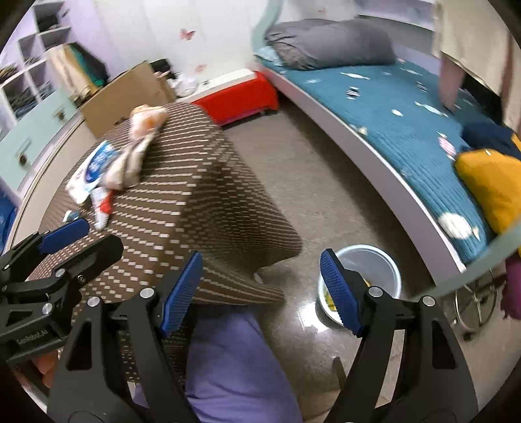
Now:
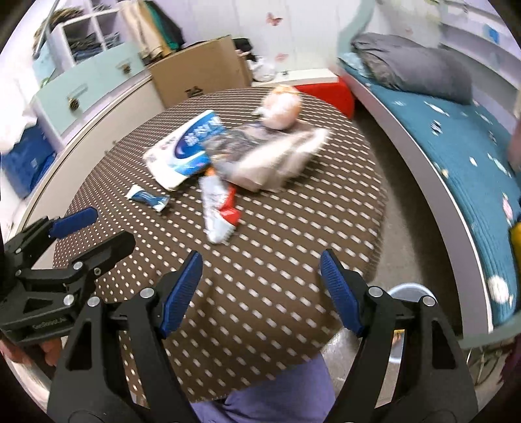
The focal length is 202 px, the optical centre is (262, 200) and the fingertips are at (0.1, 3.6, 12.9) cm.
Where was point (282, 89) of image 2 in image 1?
[137, 110]
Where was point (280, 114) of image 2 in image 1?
[137, 129]
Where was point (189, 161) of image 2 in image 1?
[96, 183]
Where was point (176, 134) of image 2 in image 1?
[84, 165]
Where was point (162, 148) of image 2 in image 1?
[76, 178]
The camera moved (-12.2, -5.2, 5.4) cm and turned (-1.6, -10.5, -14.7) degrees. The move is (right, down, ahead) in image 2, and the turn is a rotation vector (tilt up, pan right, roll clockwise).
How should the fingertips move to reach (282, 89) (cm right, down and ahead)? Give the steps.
In image 1: (137, 110)
Lens distortion: too large to triangulate
Estimated depth ≈ 20.3 cm
Right of the camera ≈ 2.4 cm
Down from the camera ≈ -12.6 cm
From the fingertips = (right, down, depth) - fingertips = (2.4, -12.6, 20.3) - (0.1, 3.6, 12.9) = (2.3, -16.2, 7.4) cm
Between the fingers? no
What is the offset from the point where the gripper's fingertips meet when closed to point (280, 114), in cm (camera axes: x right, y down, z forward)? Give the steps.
In image 1: (137, 129)
Lens distortion: too large to triangulate
Estimated depth ≈ 20.7 cm
Right of the camera ≈ 2.1 cm
Down from the camera ≈ -9.6 cm
From the fingertips = (right, down, depth) - fingertips = (2.1, -9.6, 20.7) - (0.1, 3.6, 12.9) = (2.0, -13.2, 7.8) cm
Between the fingers? no
